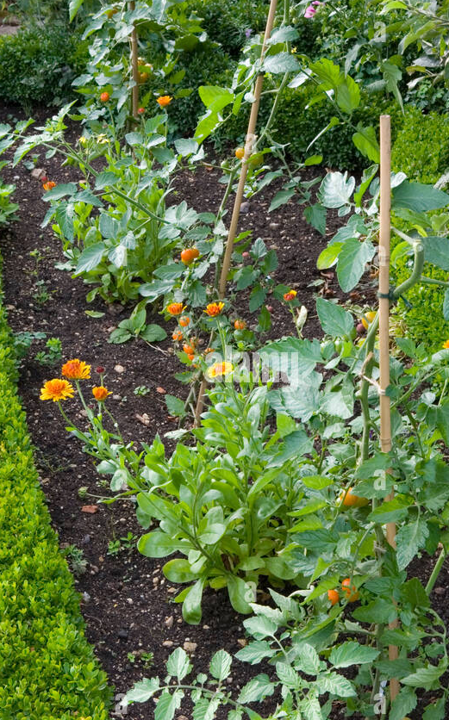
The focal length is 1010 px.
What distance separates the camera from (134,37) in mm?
4005

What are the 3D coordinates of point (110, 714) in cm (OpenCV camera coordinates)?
(-27, 85, 240)

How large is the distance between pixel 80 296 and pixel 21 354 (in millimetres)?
490

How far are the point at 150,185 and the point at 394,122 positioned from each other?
1.80m

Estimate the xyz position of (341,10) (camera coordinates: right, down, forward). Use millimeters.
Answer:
(621, -1844, 5410)

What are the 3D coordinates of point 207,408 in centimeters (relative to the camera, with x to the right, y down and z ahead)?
(-5, 16, 322)

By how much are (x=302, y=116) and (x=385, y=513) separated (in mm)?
3258

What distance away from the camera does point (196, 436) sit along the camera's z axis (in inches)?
106

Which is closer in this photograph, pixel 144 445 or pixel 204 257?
pixel 144 445

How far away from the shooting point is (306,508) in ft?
6.44

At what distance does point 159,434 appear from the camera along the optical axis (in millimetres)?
3224

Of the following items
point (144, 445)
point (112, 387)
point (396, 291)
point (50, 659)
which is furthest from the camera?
point (112, 387)

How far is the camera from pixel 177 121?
509cm

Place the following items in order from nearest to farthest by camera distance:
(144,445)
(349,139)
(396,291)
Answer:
(396,291) < (144,445) < (349,139)

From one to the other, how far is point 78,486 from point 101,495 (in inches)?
3.6

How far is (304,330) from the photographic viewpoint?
12.3 feet

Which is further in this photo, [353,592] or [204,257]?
[204,257]

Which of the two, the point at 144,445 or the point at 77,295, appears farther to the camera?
the point at 77,295

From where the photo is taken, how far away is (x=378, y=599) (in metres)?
1.97

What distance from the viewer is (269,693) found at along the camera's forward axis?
1.93 metres

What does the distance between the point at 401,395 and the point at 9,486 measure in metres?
1.32

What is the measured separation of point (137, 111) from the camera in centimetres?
422

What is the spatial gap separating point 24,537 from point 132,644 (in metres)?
0.41
